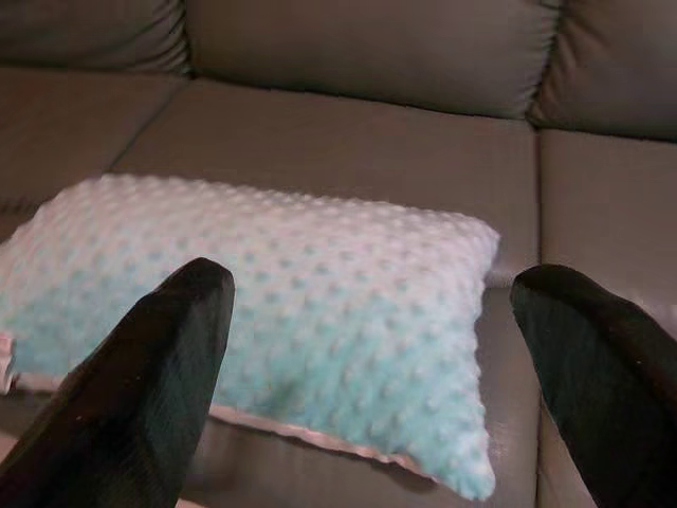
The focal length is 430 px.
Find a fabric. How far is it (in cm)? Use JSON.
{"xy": [353, 344], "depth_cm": 30.1}
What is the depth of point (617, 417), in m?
0.07
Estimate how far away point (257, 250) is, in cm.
33.9
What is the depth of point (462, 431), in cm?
27.6
